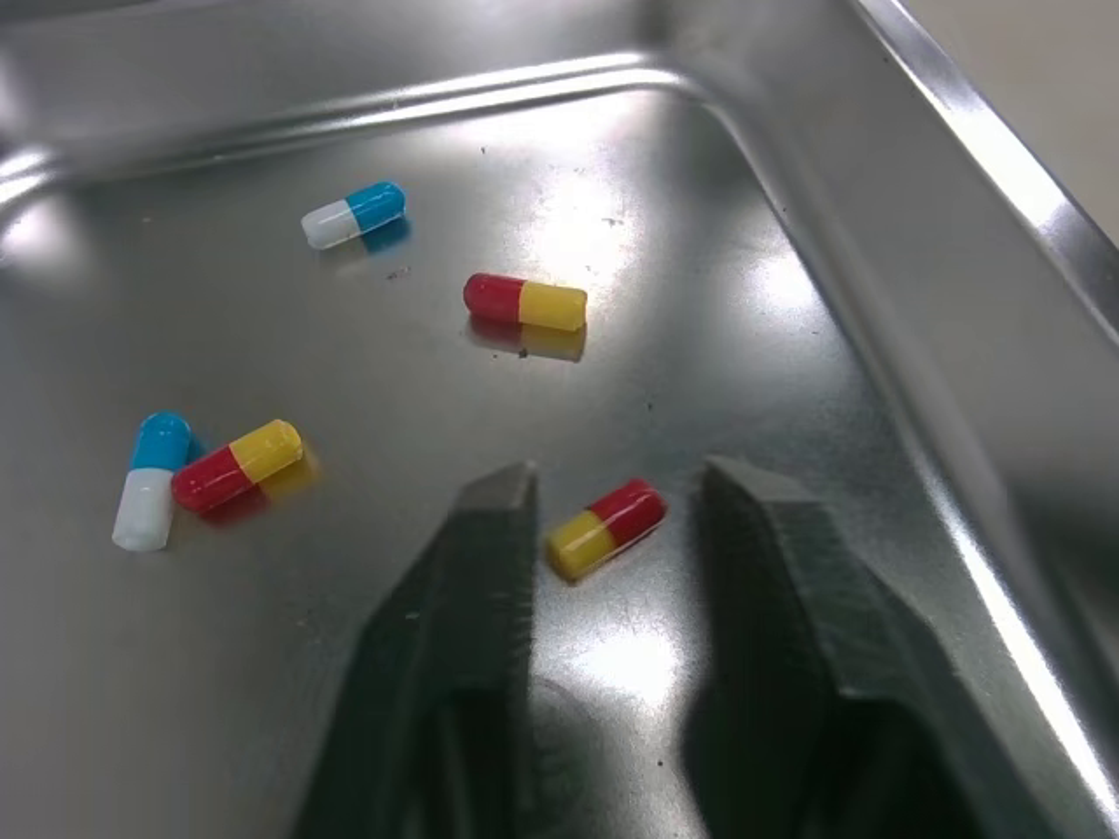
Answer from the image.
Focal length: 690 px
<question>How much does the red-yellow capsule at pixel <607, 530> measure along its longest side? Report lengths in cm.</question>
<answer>1.8 cm.</answer>
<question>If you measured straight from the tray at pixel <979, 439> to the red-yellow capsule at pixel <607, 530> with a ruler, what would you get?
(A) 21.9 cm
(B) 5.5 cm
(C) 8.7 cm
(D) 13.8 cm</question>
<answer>B</answer>
